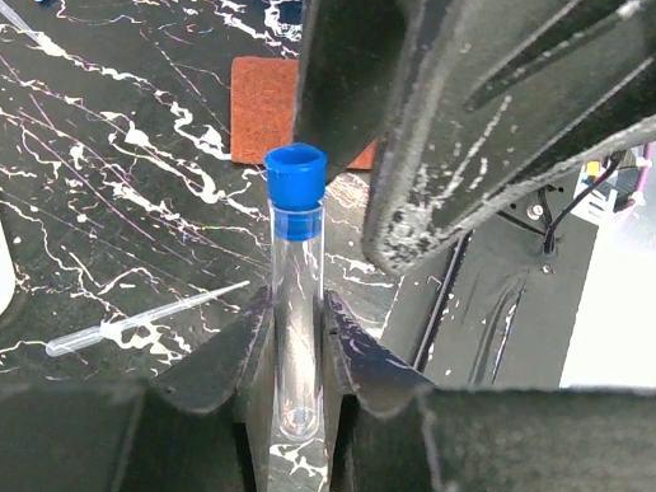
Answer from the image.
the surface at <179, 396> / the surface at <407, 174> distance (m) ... 0.051
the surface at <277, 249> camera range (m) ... 0.113
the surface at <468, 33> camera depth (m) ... 0.073
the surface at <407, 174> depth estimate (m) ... 0.085
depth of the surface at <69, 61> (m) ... 0.404
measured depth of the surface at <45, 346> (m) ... 0.351
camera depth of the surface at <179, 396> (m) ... 0.071
